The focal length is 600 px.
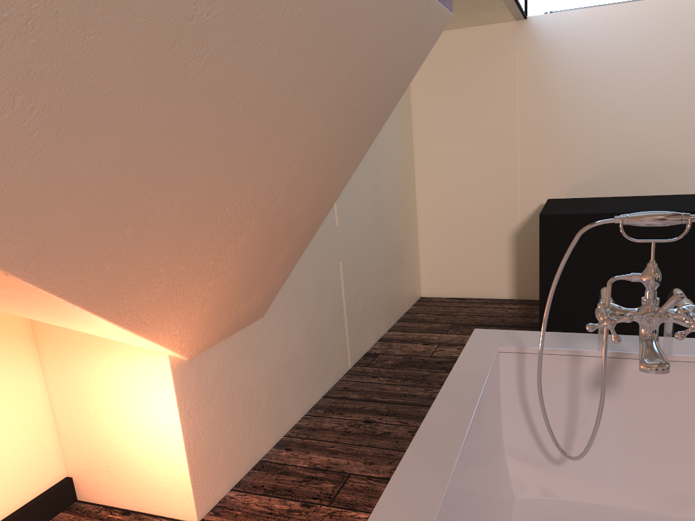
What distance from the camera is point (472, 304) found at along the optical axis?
4.38m

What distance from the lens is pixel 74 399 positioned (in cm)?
205

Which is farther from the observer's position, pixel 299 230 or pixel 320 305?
pixel 320 305

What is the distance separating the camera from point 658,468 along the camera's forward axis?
145 cm

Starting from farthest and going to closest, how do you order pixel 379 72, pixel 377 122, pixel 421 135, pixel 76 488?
pixel 421 135
pixel 76 488
pixel 377 122
pixel 379 72

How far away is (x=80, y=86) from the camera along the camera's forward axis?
76 centimetres

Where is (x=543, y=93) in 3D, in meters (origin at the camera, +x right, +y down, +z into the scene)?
(1.31, -1.28, 4.03)

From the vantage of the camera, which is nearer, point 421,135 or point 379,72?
point 379,72

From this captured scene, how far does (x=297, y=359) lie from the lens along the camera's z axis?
2685 mm

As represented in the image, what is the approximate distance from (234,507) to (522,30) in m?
3.48

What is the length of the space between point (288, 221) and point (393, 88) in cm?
52

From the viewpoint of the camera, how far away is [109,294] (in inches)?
47.0

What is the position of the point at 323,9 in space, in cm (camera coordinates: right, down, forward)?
(-5, -53, 116)

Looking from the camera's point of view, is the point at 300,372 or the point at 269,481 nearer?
the point at 269,481

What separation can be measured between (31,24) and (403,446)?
209 cm

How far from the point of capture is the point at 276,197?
161cm

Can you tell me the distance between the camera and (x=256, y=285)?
200 centimetres

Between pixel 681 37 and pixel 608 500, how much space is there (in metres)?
3.32

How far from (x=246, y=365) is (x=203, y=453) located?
1.21 feet

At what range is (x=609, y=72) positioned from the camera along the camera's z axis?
12.7 ft

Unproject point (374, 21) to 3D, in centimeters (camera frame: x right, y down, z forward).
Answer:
(6, -61, 139)

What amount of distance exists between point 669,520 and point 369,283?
7.58ft

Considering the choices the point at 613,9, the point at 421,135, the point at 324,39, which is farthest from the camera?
the point at 421,135
